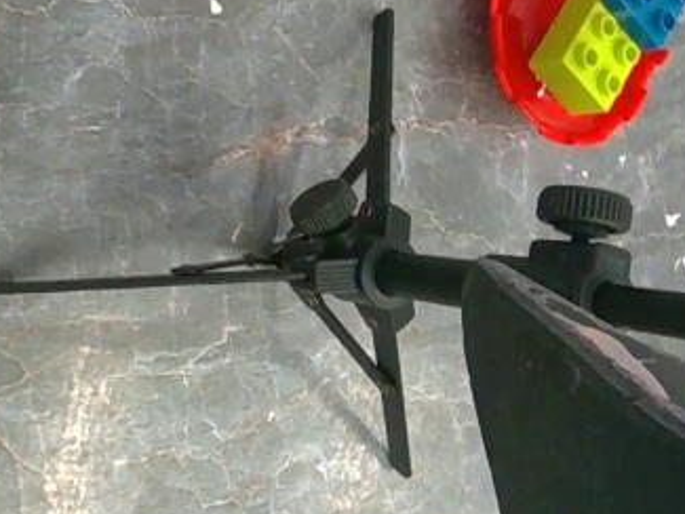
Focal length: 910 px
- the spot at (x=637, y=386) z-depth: 10.0 centimeters.
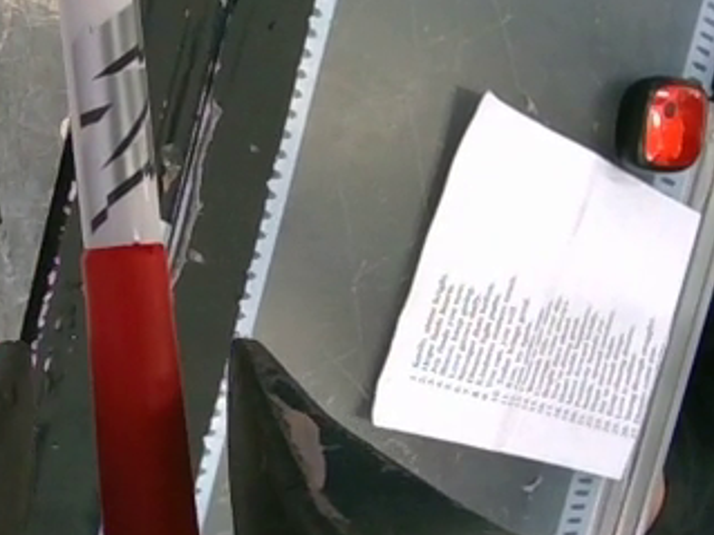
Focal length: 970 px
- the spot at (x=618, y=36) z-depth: 69.9 centimeters.
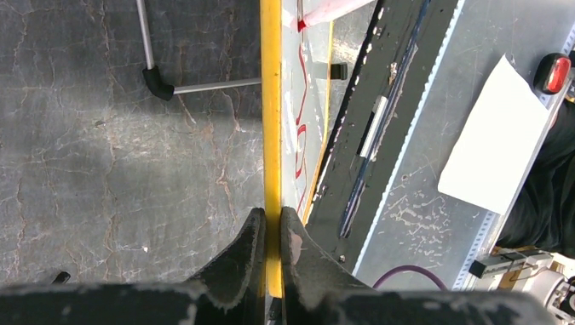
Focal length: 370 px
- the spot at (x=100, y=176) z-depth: 25.1 centimeters.
